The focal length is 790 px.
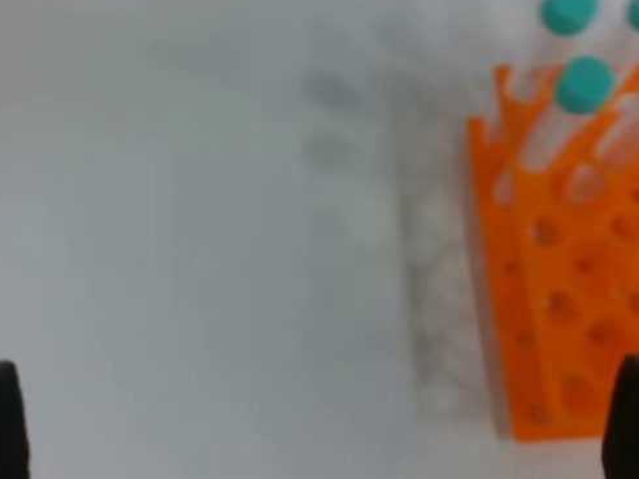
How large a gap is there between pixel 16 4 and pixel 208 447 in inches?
9.63

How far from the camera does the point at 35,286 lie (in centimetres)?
34.8

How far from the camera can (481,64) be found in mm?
432

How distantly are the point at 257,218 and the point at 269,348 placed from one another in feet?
0.21

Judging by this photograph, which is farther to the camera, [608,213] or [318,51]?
[318,51]

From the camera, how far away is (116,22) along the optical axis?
1.334ft

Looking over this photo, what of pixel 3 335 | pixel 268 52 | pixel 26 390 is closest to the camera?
pixel 26 390

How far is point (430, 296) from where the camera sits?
1.227ft

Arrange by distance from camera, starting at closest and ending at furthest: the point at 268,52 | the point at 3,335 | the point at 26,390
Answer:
the point at 26,390 → the point at 3,335 → the point at 268,52

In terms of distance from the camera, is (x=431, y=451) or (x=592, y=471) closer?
(x=592, y=471)

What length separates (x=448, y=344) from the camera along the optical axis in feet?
1.20

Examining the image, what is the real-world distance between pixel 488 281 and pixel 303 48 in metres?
0.16

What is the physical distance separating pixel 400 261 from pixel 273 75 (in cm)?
11.9

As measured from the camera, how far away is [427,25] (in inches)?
17.24

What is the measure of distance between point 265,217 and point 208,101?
7.0 centimetres

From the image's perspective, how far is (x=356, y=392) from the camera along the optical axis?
352 mm

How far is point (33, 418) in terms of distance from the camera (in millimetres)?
104

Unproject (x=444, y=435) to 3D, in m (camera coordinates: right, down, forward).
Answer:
(0.055, 0.086, 0.351)

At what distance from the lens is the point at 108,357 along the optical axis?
0.34 meters

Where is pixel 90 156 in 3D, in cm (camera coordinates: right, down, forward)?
(-11.0, -4.0, 37.5)

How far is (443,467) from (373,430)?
0.111 feet

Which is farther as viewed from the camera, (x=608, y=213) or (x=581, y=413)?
(x=608, y=213)

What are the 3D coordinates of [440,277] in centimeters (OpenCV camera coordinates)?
(5.8, 1.8, 37.8)
